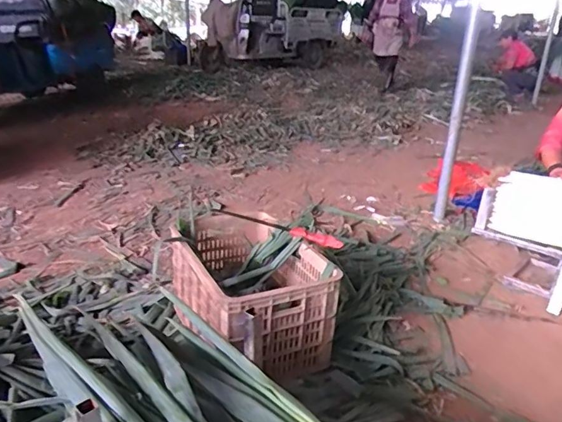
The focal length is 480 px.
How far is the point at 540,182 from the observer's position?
1901mm

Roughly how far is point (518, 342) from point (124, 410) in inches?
53.51

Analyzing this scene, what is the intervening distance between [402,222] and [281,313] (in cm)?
149.5

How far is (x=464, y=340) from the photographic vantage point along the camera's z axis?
5.227 ft

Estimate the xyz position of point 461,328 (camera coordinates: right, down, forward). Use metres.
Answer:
(0.615, 0.400, 1.647)

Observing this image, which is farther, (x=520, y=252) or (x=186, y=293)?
(x=520, y=252)

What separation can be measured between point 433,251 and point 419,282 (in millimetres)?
391

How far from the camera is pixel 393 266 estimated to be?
6.483 feet

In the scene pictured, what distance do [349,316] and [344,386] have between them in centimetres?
30.4

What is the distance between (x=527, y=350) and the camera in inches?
62.02

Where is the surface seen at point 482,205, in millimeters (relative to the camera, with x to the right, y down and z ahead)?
(819, -20, 1961)

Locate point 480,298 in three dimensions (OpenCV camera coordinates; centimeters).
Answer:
(76.0, 33.2, 184.2)

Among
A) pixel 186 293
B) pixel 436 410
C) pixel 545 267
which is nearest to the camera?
pixel 436 410

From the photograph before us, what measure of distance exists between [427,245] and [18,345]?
1.743 m

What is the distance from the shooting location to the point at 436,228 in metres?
2.534

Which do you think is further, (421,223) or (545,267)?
(421,223)

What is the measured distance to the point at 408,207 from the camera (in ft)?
9.397

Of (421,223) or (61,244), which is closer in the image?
(61,244)

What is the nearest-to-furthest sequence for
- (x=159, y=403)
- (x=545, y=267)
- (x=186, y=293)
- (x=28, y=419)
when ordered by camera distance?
(x=159, y=403) → (x=28, y=419) → (x=186, y=293) → (x=545, y=267)

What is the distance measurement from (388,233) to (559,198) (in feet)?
2.596

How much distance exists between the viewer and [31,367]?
3.753ft

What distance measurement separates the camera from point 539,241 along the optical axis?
6.235ft

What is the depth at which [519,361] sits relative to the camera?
4.995 feet
